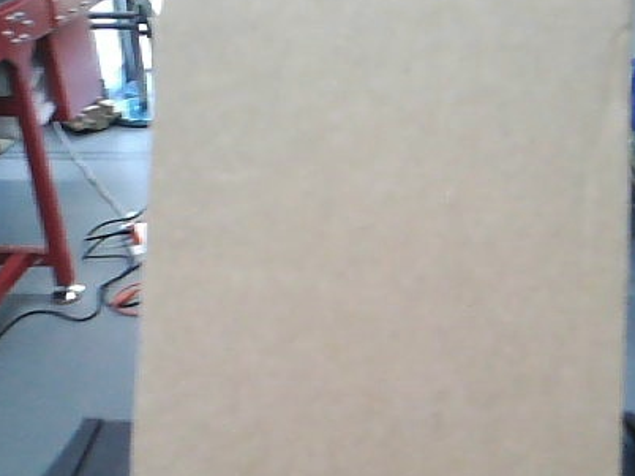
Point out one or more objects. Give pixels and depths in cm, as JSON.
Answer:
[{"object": "cardboard box", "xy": [381, 217], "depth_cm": 7.5}]

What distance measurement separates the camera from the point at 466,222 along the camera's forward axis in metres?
0.074

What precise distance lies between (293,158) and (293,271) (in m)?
0.011

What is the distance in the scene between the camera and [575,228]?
2.94 inches

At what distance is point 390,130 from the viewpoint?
75 mm

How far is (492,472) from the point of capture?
7.3cm

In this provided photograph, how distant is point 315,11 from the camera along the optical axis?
0.077 m

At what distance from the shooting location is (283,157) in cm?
7.7

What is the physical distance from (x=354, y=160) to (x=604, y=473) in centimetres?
3.8

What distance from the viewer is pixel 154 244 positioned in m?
0.077

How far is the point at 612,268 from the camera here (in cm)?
7.5

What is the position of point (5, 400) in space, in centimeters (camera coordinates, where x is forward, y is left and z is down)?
(154.8, 60.5, 31.7)

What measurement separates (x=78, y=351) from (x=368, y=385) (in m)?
1.714

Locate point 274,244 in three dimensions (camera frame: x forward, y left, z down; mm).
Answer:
(75, 4, 1)

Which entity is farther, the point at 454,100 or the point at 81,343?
the point at 81,343

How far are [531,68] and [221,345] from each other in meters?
0.041

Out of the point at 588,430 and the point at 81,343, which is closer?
the point at 588,430

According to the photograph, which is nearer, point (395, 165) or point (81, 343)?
point (395, 165)
